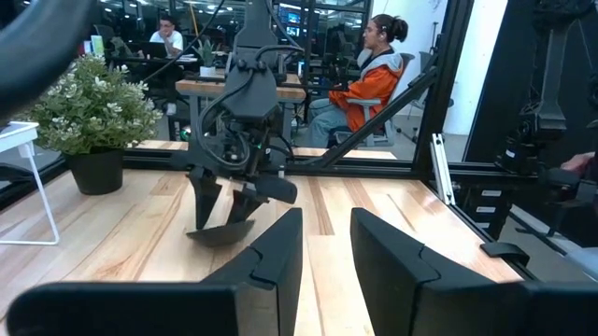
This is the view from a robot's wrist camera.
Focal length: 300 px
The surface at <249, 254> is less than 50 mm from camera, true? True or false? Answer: False.
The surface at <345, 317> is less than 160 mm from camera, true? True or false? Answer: False.
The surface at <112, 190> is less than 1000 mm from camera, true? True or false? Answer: True.
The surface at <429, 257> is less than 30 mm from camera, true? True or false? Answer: False.
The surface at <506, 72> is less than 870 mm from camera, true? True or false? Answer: False.
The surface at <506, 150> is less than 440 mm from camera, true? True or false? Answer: False.
